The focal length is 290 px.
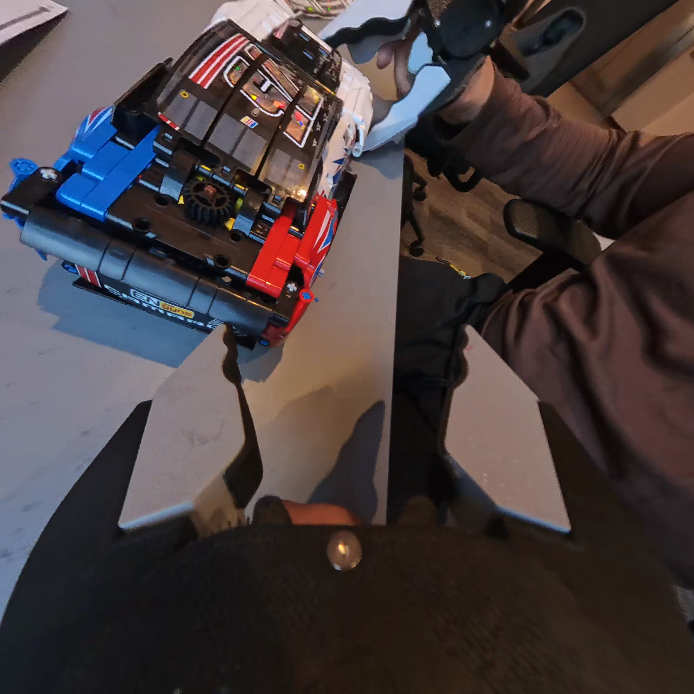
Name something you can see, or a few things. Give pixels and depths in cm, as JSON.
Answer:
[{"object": "office chair armrest", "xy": [544, 229], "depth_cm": 43.6}, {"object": "lego race car", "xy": [210, 176], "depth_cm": 13.5}, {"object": "grey table", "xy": [75, 375], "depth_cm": 13.5}]

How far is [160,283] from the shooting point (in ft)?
0.404

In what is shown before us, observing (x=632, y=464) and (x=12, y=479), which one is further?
(x=632, y=464)

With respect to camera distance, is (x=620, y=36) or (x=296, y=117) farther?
(x=620, y=36)

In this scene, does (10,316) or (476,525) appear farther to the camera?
(10,316)

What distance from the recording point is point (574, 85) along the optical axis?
3949 millimetres

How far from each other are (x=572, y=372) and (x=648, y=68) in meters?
5.927

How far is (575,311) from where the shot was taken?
0.308 m

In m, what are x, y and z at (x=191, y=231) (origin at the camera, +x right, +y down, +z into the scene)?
(-0.068, -0.051, 0.128)

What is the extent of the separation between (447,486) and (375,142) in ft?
1.016

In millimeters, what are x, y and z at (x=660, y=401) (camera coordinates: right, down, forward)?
(255, 44, 236)

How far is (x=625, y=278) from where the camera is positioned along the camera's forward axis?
11.54 inches

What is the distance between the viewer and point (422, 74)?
0.856 ft

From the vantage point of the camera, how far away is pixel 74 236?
11.2 cm

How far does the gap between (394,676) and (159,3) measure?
422mm

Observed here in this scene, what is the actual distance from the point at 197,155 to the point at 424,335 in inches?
12.64

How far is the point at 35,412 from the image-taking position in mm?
125

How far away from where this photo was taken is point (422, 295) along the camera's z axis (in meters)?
0.399
